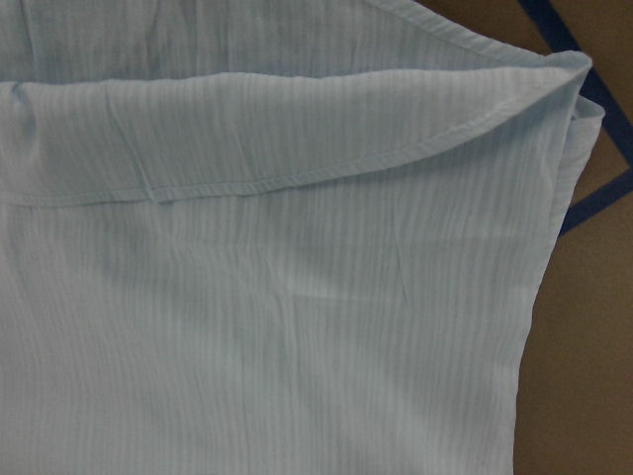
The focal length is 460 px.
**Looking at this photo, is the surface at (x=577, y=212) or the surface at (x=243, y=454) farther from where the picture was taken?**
surface at (x=243, y=454)

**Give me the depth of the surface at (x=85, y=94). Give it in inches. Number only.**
9.2

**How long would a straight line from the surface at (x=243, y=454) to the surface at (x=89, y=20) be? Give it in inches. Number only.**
10.1

